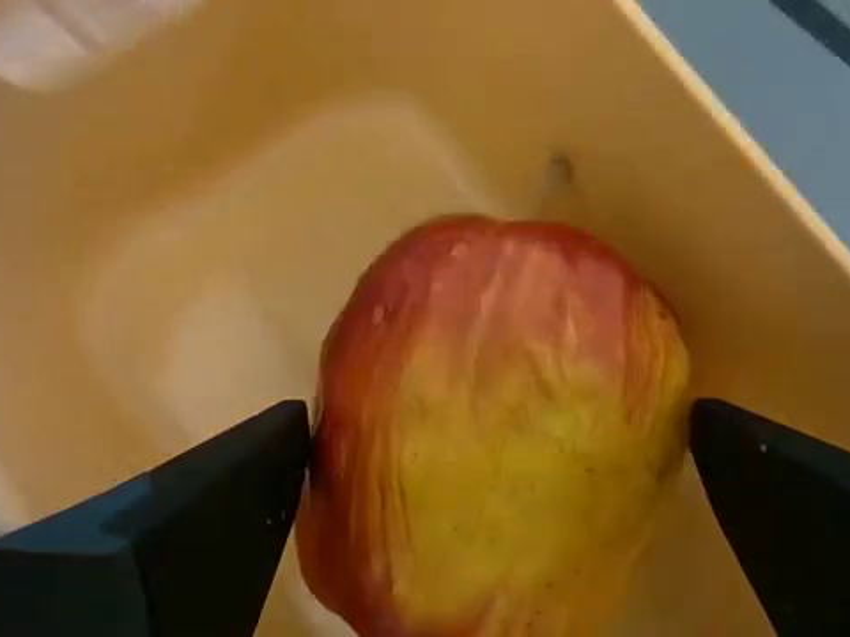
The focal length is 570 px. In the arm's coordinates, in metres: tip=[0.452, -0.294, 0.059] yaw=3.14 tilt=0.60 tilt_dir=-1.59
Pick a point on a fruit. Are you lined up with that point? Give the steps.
Fruit: pixel (505, 361)
Going straight down, the gripper lands at: (509, 419)
Error right in the image ~ -0.002 m
Error up in the image ~ 0.008 m
Image right, in the arm's axes = (cos(yaw), sin(yaw)) = (cos(3.14), sin(3.14)) = (-1.000, 0.002)
Image up, in the arm's axes = (-sin(yaw), cos(yaw)) = (-0.002, -1.000)
Move = error right * image right + error up * image up = -0.002 * (-1.000, 0.002) + 0.008 * (-0.002, -1.000) = (0.002, -0.008) m
Goal = tip + move = (0.452, -0.294) + (0.002, -0.008) = (0.454, -0.302) m
Distance to move = sqrt(0.002**2 + (-0.008)**2) = 0.008 m
Lined up (within 0.02 m)? 0.008 < 0.02, so yes
